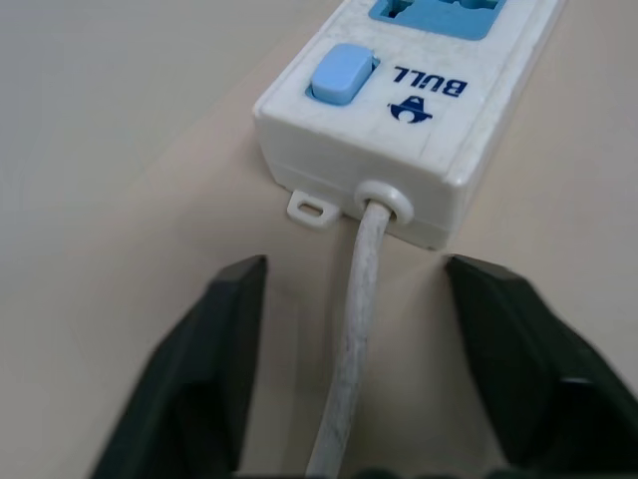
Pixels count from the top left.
Comparing the spot at x=239, y=281 with the spot at x=434, y=249, the nearer to the camera is the spot at x=239, y=281.
The estimated depth of the blue switch at pixel x=339, y=73 from the camera is 9.8 cm.
The spot at x=445, y=133 is at a depth of 9.2 cm.
The distance between the lens and the spot at x=398, y=211 is 9.9 cm.
The depth of the spot at x=441, y=69 is 10.3 cm.
The vector from the spot at x=239, y=281 to the blue switch at pixel x=339, y=73 has a length of 5.7 cm.
